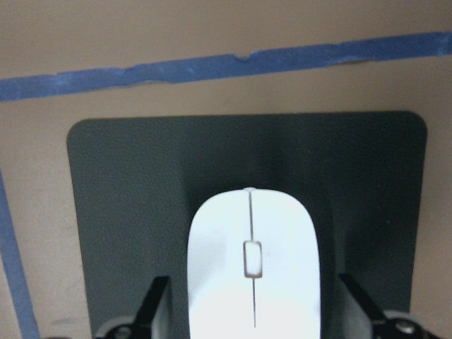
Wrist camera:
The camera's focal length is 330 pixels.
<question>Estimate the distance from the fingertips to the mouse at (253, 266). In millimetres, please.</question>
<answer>My estimate: 26 mm.</answer>
